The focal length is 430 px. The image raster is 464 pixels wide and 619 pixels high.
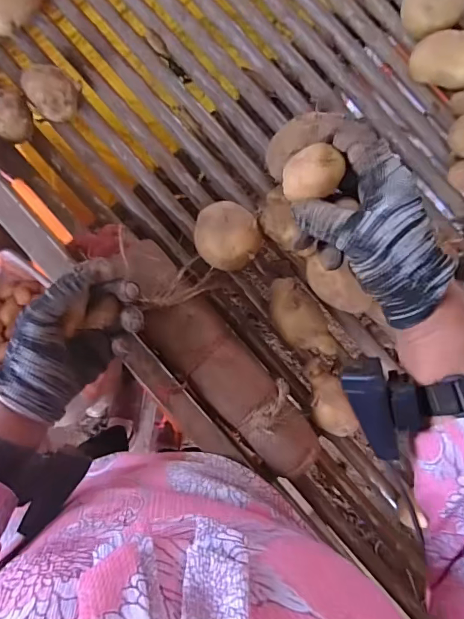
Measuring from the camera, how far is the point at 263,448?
401mm

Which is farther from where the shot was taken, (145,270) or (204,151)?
(204,151)

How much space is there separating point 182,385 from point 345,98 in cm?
36.9

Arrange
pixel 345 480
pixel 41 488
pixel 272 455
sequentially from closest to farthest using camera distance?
pixel 41 488, pixel 272 455, pixel 345 480

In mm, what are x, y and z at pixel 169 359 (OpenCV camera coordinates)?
(-60, 48, 401)

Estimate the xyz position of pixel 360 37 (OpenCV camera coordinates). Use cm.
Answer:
(14.5, -30.9, 50.8)

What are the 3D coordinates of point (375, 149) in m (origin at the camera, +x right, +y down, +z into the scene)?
(0.092, -0.103, 0.287)

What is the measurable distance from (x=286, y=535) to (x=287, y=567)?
0.033 meters

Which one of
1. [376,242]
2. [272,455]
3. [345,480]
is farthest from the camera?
[345,480]

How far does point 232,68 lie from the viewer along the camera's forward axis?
48.9 cm

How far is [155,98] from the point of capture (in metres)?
0.475

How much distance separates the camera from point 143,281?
0.408 m

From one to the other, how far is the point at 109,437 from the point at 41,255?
0.721 meters

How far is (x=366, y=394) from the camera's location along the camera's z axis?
307 mm

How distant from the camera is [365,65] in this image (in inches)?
19.93

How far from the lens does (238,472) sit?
370mm

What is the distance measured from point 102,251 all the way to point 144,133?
0.152m

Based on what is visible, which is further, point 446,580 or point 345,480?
point 345,480

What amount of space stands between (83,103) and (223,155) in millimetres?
162

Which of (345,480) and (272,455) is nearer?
(272,455)

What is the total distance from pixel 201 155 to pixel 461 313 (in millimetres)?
314

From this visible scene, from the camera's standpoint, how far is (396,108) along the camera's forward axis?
51.2 centimetres

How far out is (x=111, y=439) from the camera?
998 mm
